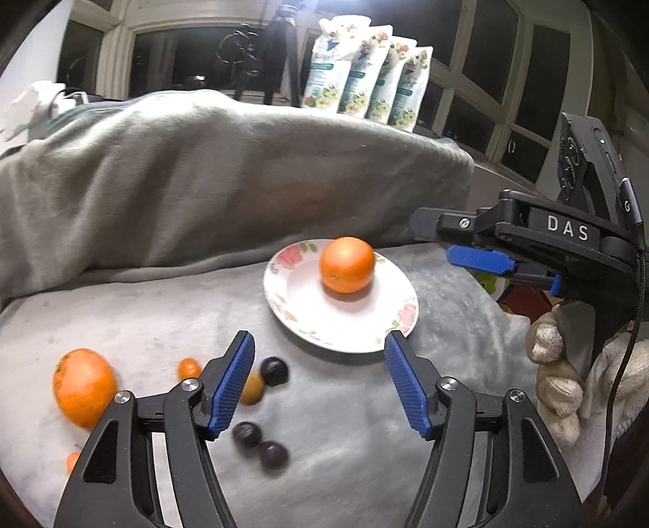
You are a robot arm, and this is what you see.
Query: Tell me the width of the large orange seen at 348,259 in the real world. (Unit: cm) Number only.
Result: 6.1
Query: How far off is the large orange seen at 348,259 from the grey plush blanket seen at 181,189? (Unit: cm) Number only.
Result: 19.8
